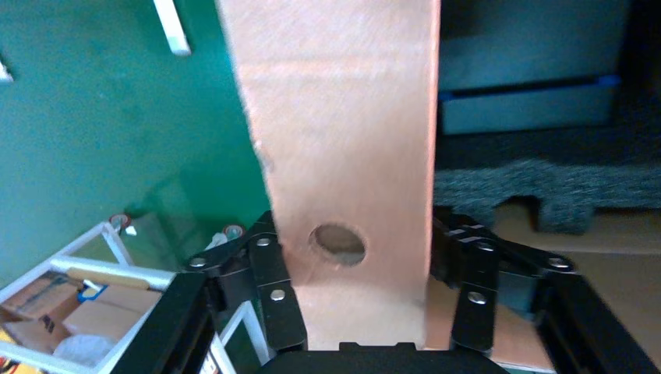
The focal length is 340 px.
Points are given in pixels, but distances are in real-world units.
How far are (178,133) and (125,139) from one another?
0.203 metres

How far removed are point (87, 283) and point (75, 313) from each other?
96mm

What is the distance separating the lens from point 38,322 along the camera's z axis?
35.44 inches

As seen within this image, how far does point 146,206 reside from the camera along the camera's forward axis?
1.168 metres

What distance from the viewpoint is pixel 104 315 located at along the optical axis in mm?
900

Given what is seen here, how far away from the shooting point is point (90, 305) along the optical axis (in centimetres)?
92.4

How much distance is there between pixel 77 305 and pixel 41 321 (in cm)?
8.2

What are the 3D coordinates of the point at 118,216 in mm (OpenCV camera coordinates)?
(-762, 90, 1203)

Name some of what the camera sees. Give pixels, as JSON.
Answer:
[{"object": "small cardboard box", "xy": [343, 155]}]

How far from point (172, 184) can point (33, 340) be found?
55.2 centimetres

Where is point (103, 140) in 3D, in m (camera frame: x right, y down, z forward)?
(-0.702, -0.156, 1.035)

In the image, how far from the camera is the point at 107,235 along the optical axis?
3.736ft

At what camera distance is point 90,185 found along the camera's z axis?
1.190 m

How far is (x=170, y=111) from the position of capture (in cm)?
89.2

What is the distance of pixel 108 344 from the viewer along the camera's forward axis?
33.01 inches
